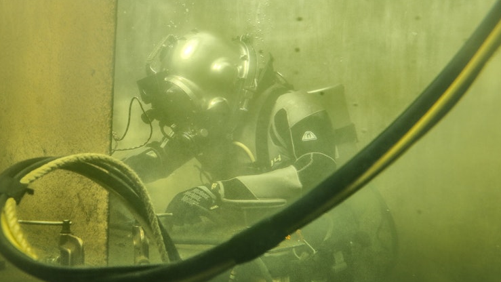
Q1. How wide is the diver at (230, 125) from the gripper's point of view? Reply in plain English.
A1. Just about 61 centimetres.

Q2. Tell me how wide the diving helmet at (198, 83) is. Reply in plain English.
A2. Maybe 35 centimetres.

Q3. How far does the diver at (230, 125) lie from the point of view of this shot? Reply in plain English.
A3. Close to 136 centimetres.

